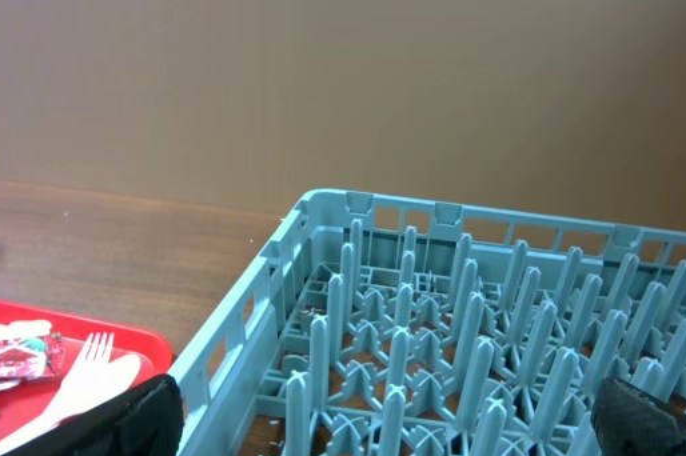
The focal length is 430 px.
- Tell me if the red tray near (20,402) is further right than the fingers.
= No
